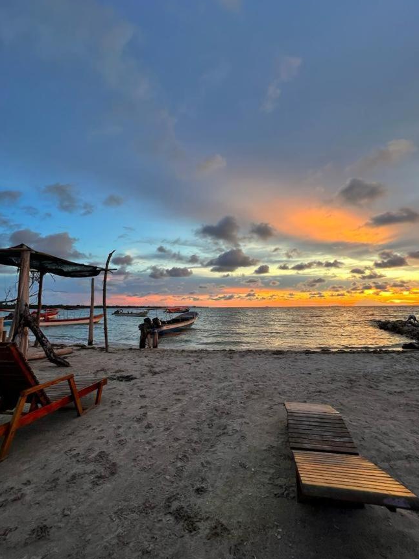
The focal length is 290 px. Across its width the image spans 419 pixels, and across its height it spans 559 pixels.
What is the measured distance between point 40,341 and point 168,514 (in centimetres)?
755

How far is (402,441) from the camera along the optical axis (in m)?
4.30

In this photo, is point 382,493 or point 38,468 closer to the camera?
point 382,493

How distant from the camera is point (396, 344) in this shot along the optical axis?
772 inches

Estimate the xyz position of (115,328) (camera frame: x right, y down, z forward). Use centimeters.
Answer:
(-1260, 683, 3898)

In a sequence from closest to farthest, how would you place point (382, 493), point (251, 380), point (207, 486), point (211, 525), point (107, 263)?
point (382, 493), point (211, 525), point (207, 486), point (251, 380), point (107, 263)

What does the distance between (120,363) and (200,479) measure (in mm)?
7484

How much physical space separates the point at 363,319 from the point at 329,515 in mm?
68119

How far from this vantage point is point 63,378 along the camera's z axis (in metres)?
4.79

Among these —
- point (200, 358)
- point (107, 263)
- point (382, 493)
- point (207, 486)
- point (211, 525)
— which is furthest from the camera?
point (107, 263)

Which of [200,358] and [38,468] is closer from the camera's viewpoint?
[38,468]

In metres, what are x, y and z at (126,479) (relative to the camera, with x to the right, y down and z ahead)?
(-0.96, 2.33, 3.32)

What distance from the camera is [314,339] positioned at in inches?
955

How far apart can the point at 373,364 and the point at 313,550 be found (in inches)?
368

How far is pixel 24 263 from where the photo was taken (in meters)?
8.35

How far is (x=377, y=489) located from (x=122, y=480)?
8.73ft

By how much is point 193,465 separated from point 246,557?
1444 millimetres

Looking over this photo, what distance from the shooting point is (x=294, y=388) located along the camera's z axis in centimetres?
727

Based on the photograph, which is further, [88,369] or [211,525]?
[88,369]

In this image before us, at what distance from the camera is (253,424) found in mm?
4896

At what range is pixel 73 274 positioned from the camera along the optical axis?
12419mm

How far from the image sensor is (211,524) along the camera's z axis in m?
2.64

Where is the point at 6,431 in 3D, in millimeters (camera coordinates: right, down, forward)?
(-2633, 1997, 3785)
